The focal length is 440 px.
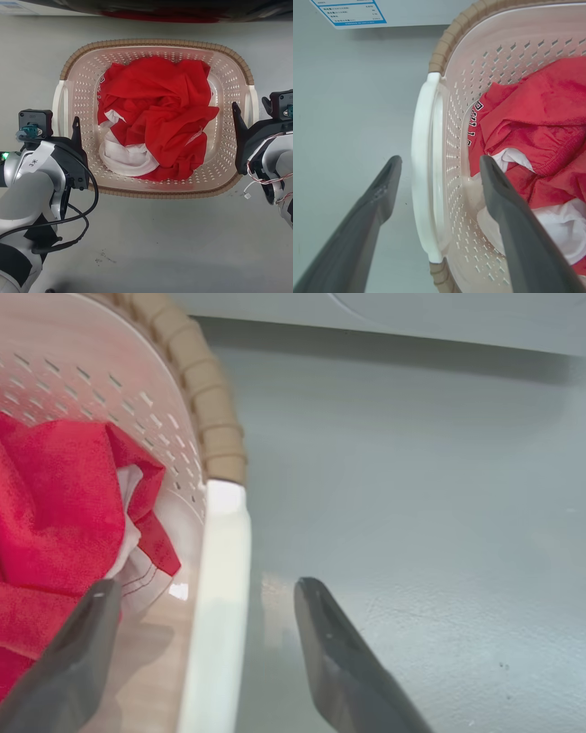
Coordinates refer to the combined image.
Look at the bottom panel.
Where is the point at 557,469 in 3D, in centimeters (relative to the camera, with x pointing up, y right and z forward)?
(2.4, 15.8, 30.1)

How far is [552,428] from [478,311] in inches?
3.61

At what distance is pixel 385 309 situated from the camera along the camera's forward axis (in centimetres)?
27.5

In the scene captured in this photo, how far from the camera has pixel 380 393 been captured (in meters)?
0.318

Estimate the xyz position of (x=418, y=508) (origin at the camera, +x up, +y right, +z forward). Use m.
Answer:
(0.002, 0.076, 0.294)

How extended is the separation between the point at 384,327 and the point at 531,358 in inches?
4.22

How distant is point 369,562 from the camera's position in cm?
27.8

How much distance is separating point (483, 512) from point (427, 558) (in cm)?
4.4

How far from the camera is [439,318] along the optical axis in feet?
0.911

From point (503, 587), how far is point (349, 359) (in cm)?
17.6

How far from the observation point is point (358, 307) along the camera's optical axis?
27.5cm

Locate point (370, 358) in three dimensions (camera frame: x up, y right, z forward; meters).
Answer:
(0.102, 0.050, 0.327)

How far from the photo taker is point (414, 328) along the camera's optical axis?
0.287 metres

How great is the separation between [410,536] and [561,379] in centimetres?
14.0

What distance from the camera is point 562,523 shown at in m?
0.290

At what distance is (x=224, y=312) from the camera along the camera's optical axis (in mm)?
284

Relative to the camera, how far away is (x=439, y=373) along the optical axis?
323 millimetres

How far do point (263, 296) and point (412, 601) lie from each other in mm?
197
